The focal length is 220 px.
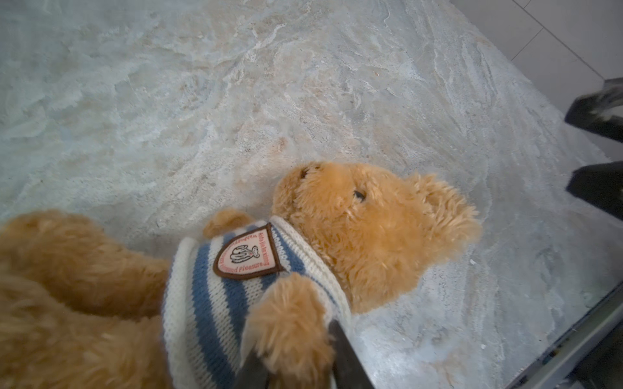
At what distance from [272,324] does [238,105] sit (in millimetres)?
286

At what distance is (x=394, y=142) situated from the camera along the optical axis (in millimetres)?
316

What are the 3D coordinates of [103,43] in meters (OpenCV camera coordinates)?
(-0.270, -0.211, 0.299)

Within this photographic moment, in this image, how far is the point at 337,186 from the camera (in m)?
0.144

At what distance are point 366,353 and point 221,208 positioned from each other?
197mm

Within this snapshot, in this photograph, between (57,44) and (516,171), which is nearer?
(57,44)

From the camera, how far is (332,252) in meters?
0.132

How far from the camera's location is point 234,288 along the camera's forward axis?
113 mm

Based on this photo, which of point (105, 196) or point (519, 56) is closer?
point (105, 196)

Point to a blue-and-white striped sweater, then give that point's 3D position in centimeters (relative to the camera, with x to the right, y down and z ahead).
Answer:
(208,296), at (-4.7, 4.2, 11.1)

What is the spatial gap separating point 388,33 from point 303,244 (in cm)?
49.0

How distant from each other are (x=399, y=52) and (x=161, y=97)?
16.23 inches

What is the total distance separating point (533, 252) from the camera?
0.281 meters

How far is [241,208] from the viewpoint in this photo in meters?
0.238

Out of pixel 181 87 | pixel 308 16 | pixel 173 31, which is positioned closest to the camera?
pixel 181 87

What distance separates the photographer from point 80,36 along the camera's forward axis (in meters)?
0.298

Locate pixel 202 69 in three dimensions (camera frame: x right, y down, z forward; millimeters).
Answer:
(-139, -184, 310)

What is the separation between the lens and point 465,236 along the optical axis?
14.5cm
